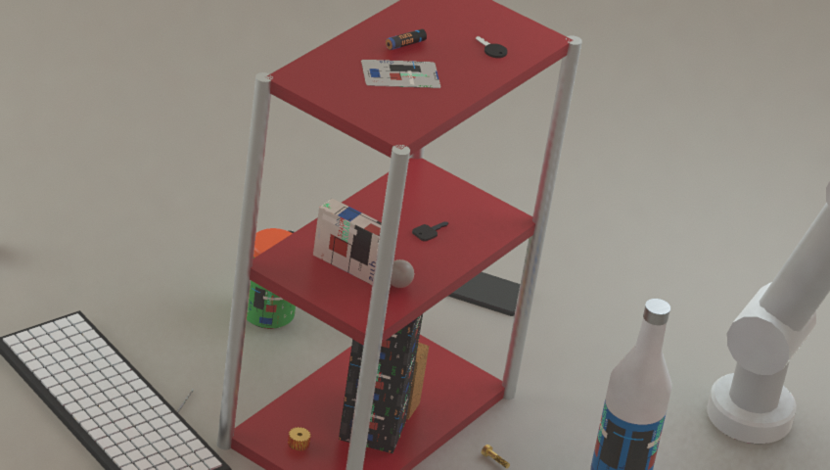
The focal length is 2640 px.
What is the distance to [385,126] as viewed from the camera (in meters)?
2.924

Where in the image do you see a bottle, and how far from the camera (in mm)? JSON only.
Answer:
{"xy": [636, 399], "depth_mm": 3165}

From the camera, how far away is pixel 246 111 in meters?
3.906

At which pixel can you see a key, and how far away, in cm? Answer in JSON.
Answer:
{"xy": [492, 49], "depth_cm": 307.9}

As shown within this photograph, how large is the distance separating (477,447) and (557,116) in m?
0.456

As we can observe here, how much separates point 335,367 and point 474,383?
181 millimetres

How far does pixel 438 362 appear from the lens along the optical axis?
3450 millimetres

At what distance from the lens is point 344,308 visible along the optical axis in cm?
308.2

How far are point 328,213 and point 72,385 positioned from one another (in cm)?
44.3

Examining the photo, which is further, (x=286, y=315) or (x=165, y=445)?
(x=286, y=315)

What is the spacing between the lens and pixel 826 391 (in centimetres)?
353.2

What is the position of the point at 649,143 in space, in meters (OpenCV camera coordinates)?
(0.353, -0.138, 3.972)

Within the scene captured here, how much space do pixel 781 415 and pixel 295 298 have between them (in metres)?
0.714

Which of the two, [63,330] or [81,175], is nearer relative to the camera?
[63,330]

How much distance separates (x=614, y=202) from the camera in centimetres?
383.3

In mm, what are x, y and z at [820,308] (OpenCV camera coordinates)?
(566, 103, 3683)

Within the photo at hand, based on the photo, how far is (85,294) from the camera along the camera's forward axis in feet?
11.490

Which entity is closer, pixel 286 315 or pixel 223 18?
pixel 286 315

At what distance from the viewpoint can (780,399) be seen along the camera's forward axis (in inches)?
135.77
